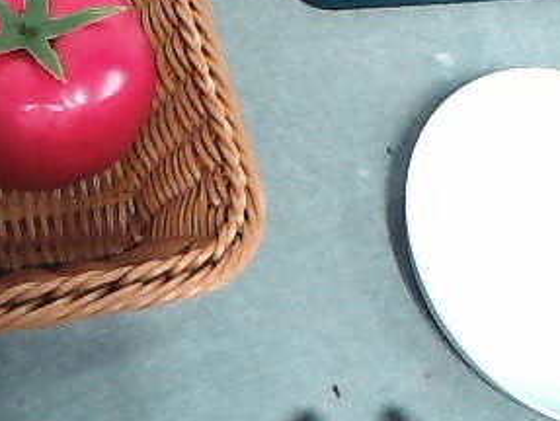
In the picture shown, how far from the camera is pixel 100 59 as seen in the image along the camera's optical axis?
0.308m

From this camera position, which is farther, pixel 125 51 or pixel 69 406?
pixel 69 406

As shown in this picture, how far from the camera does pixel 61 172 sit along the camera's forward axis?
31.8 cm

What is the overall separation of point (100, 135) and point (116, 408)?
0.345 ft

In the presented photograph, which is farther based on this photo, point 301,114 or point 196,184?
point 301,114

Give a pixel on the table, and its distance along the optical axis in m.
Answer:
(299, 320), 0.377 m

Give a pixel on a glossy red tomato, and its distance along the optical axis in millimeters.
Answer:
(34, 88), 299 millimeters

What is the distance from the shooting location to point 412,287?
40.0 centimetres

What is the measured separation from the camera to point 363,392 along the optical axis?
1.223 feet

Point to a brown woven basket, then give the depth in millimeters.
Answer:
[194, 172], 340 millimeters

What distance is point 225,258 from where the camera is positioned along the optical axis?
0.312 m

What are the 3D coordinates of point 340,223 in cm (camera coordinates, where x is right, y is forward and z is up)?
(2.8, 40.3, -0.6)

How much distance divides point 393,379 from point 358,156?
0.108 metres

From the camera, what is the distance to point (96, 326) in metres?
0.352

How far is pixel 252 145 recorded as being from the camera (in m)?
0.406

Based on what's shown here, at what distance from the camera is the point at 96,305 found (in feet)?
0.960

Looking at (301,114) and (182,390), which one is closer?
(182,390)

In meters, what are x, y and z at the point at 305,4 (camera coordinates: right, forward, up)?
(0.013, 0.449, 0.104)

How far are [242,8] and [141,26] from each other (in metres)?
0.115

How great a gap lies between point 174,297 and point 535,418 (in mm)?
186
